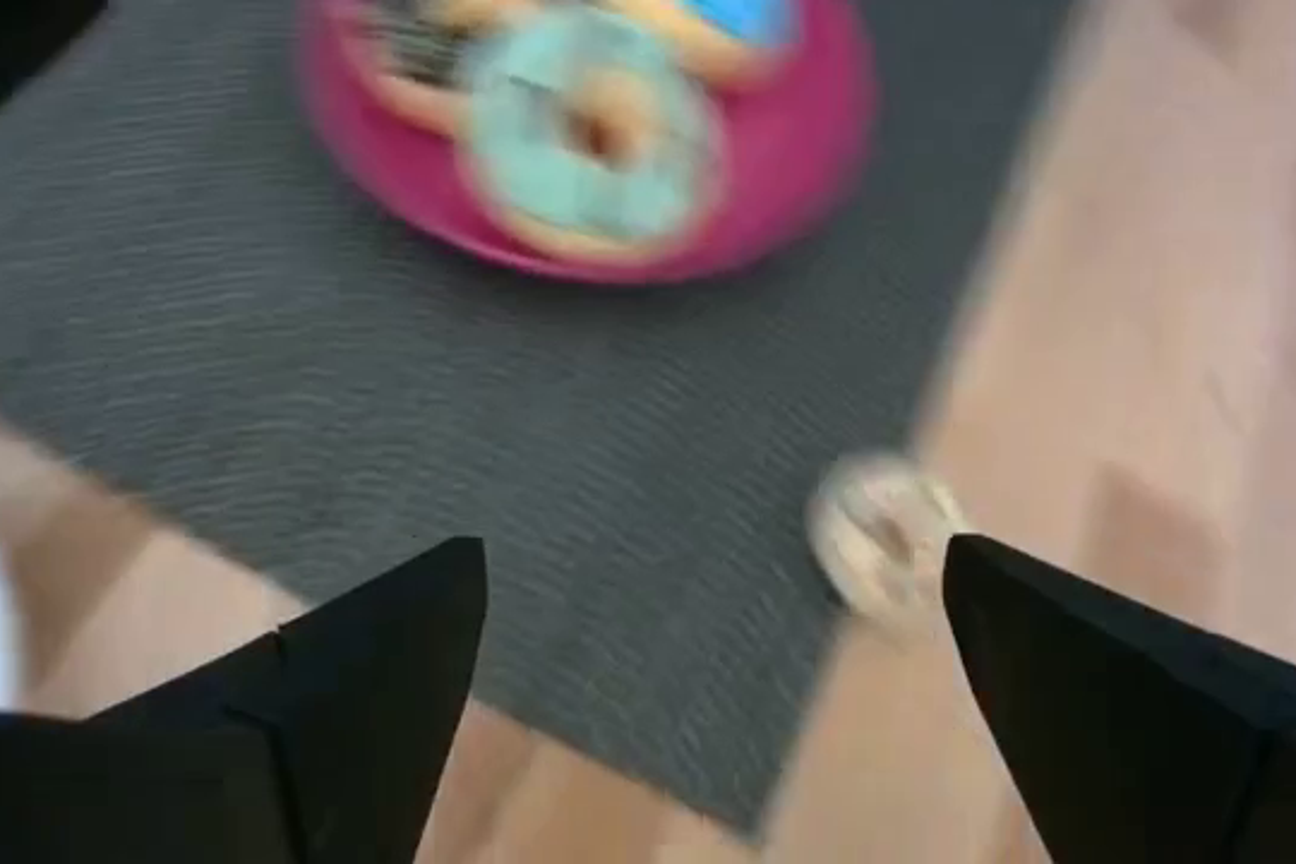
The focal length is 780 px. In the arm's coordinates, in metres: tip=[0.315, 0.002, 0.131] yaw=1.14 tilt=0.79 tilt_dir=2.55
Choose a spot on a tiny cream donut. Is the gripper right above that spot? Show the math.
Tiny cream donut: at (723, 44)
Going straight down, the gripper lands at: (616, 690)
Error right in the picture ~ 0.027 m
Error up in the picture ~ 0.203 m
Picture right, in the arm's axes = (cos(yaw), sin(yaw)) = (cos(1.14), sin(1.14)) = (0.418, 0.909)
Picture up, in the arm's axes = (-sin(yaw), cos(yaw)) = (-0.909, 0.418)
Move = error right * picture right + error up * picture up = 0.027 * (0.418, 0.909) + 0.203 * (-0.909, 0.418) = (-0.173, 0.109) m
New position = tip + move = (0.315, 0.002) + (-0.173, 0.109) = (0.142, 0.111) m
Distance to move = sqrt((-0.173)**2 + 0.109**2) = 0.204 m
Lined up (within 0.02 m)? 0.204 >= 0.02, so no
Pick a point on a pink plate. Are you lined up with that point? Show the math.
Pink plate: at (798, 128)
Going straight down, the gripper lands at: (616, 690)
Error right in the picture ~ 0.063 m
Error up in the picture ~ 0.201 m
Picture right, in the arm's axes = (cos(yaw), sin(yaw)) = (cos(1.14), sin(1.14)) = (0.418, 0.909)
Picture up, in the arm's axes = (-sin(yaw), cos(yaw)) = (-0.909, 0.418)
Move = error right * picture right + error up * picture up = 0.063 * (0.418, 0.909) + 0.201 * (-0.909, 0.418) = (-0.156, 0.141) m
New position = tip + move = (0.315, 0.002) + (-0.156, 0.141) = (0.159, 0.143) m
Distance to move = sqrt((-0.156)**2 + 0.141**2) = 0.210 m
Lined up (within 0.02 m)? 0.210 >= 0.02, so no
